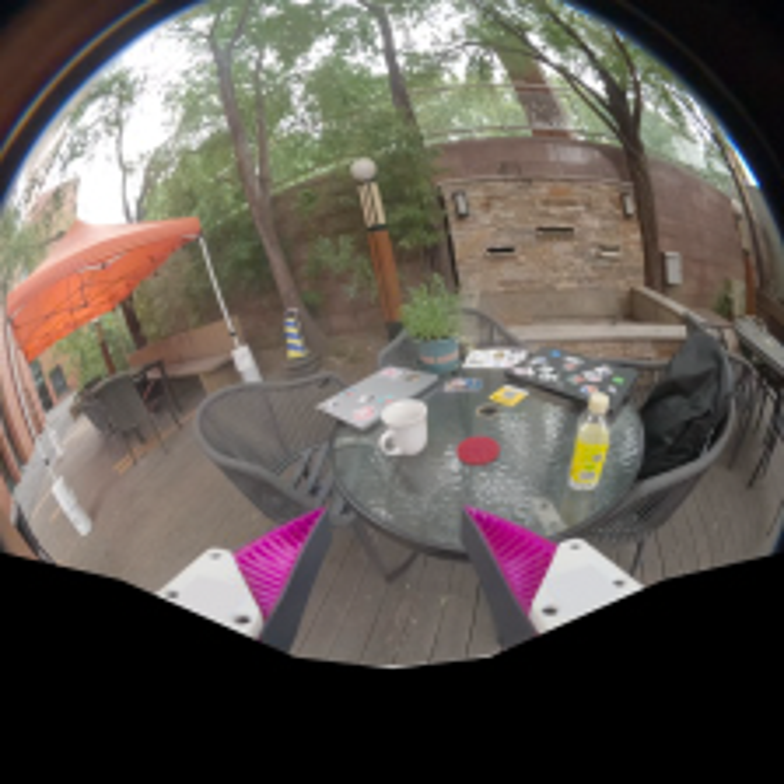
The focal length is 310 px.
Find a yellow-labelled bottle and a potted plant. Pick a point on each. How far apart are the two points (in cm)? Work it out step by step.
Yellow-labelled bottle: at (593, 442), depth ≈ 41.6 cm
Potted plant: at (432, 313), depth ≈ 90.6 cm
Offset across the image ≈ 38.2 cm
Depth offset = 90.6 - 41.6 = 49.0 cm
Distance = sqrt(offset across the image^2 + depth offset^2) = sqrt(38.2^2 + 49.0^2) = 62.1 cm
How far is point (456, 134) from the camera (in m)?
2.48
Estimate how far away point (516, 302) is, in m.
3.20
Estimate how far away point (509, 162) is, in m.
2.51
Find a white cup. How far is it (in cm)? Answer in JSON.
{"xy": [407, 439], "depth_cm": 61.4}
